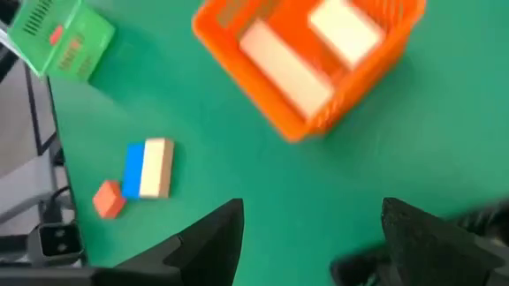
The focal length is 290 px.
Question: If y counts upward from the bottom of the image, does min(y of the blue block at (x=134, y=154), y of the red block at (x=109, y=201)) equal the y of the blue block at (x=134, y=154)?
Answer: no

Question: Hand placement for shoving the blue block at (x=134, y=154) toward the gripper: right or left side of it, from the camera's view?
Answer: left

